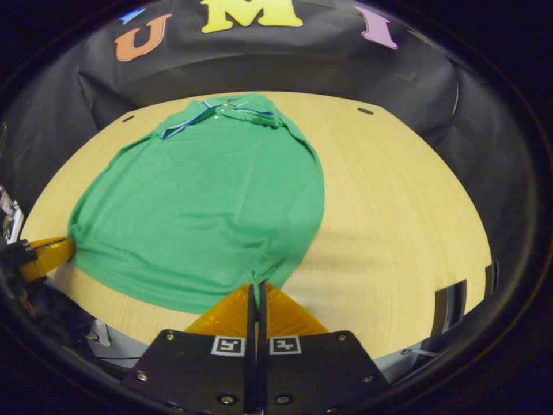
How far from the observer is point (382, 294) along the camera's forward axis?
5.20 inches

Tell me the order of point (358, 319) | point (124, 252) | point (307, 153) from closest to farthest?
point (358, 319)
point (124, 252)
point (307, 153)

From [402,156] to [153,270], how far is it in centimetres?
43.7

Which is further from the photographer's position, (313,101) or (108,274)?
(313,101)

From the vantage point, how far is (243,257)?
6.12 inches

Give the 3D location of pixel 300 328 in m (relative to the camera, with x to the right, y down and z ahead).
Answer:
(0.016, 0.074, 0.079)

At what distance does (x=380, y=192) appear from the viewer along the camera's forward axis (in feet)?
0.715

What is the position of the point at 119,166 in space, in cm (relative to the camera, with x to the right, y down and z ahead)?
(-28.2, -9.0, 23.8)

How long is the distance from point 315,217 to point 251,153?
14.5 cm

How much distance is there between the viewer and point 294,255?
0.520 feet

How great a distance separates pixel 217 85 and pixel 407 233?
29.37 inches

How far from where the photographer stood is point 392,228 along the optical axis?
0.181m

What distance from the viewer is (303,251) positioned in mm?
162

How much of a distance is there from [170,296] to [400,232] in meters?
0.247

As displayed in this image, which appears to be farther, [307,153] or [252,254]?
[307,153]

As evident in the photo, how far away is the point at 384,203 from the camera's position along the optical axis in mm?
205

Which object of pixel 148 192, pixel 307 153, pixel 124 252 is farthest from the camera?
pixel 307 153

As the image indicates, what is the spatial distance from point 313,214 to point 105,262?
9.54 inches

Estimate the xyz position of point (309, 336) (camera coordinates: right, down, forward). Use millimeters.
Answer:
(18, 67, 65)

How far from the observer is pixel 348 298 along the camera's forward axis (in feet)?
0.434

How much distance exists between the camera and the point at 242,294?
11.7 centimetres

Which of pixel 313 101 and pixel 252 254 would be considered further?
pixel 313 101

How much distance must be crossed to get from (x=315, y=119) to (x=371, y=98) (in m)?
0.431
